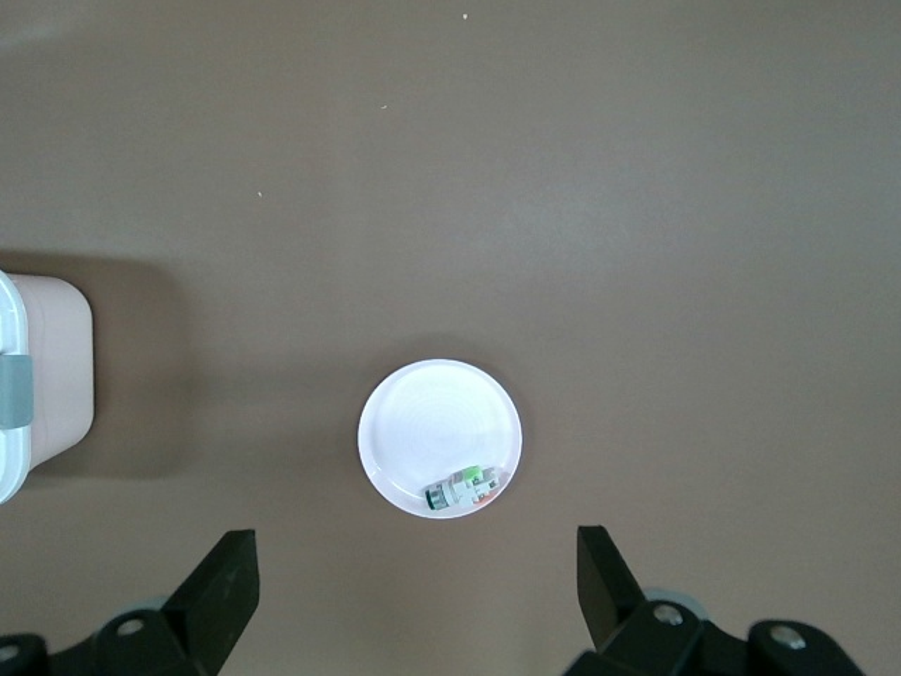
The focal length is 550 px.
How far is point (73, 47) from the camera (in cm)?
59.1
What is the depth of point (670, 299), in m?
0.61
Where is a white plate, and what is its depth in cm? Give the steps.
Position in the image: (439, 418)
Edge pixels: (358, 438), (521, 438)
Size in the image = 521 - 358 = 163 px
True size ≈ 18.5 cm
Distance from the camera = focal length * true size / size in the image = 550 * 18.5 / 163 = 62.4 cm
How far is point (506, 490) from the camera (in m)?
0.64
